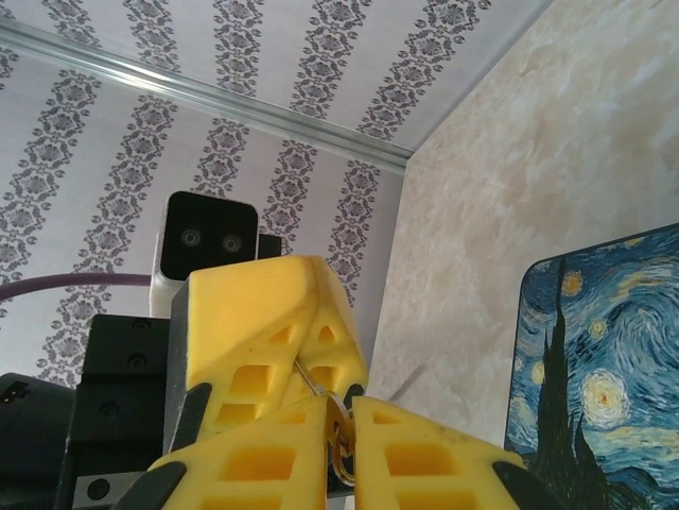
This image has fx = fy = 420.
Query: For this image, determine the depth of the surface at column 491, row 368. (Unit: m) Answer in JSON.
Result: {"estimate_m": 0.371}
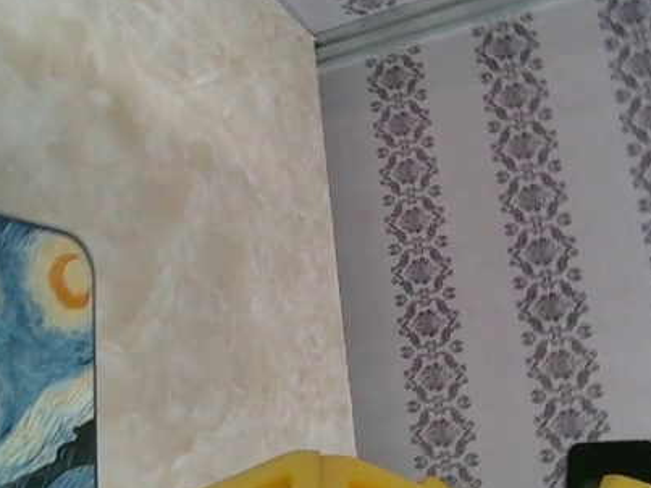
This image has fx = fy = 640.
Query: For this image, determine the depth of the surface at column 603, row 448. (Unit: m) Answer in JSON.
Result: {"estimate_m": 0.268}
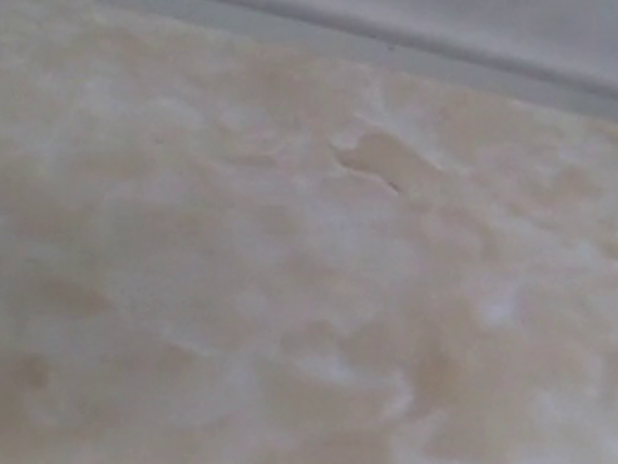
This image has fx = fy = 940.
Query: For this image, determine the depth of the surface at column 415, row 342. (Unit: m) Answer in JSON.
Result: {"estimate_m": 0.344}
